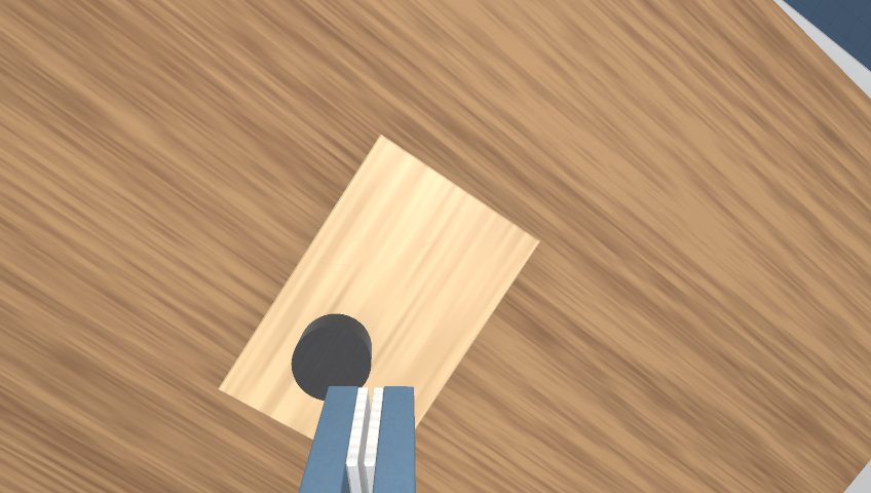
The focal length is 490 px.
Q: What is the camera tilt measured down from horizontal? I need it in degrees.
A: 80
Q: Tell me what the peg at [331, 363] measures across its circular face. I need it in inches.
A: 1
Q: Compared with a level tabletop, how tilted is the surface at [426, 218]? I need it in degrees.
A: 0
